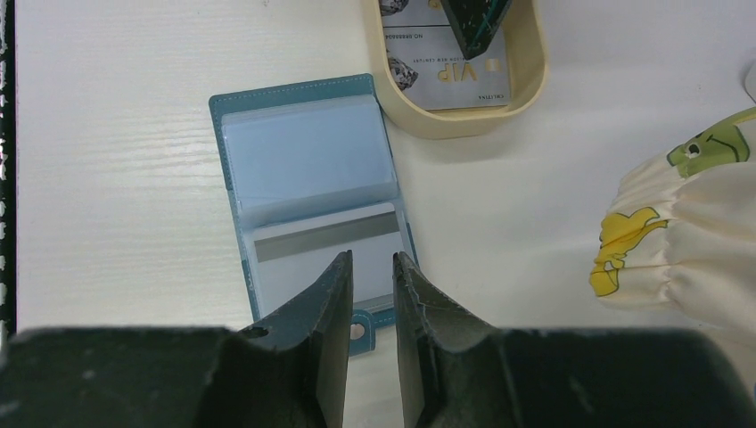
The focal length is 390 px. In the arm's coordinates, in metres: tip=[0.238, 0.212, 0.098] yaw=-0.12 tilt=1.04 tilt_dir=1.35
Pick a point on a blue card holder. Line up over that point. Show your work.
Blue card holder: at (316, 201)
Going straight down, the gripper lands at: (347, 263)
Offset right in the picture ≈ -0.020 m
Offset up in the picture ≈ 0.036 m
Picture right, in the arm's axes = (cos(yaw), sin(yaw)) = (cos(-0.12), sin(-0.12)) = (0.993, -0.120)
Picture up, in the arm's axes = (-sin(yaw), cos(yaw)) = (0.120, 0.993)
Move = offset right × picture right + offset up × picture up = -0.020 × (0.993, -0.120) + 0.036 × (0.120, 0.993) = (-0.016, 0.038) m
New position = tip + move = (0.238, 0.212) + (-0.016, 0.038) = (0.222, 0.250) m
Distance to move = √((-0.016)² + 0.038²) = 0.041 m
Lined up already (within 0.02 m)? 0.041 ≥ 0.02, so no
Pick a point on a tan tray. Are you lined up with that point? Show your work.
Tan tray: at (460, 122)
Going straight down, the gripper lands at: (347, 263)
Offset right in the picture ≈ 0.059 m
Offset up in the picture ≈ 0.079 m
Picture right, in the arm's axes = (cos(yaw), sin(yaw)) = (cos(-0.12), sin(-0.12)) = (0.993, -0.120)
Picture up, in the arm's axes = (-sin(yaw), cos(yaw)) = (0.120, 0.993)
Move = offset right × picture right + offset up × picture up = 0.059 × (0.993, -0.120) + 0.079 × (0.120, 0.993) = (0.068, 0.071) m
New position = tip + move = (0.238, 0.212) + (0.068, 0.071) = (0.306, 0.283) m
Distance to move = √(0.068² + 0.071²) = 0.098 m
Lined up (within 0.02 m)? 0.098 ≥ 0.02, so no
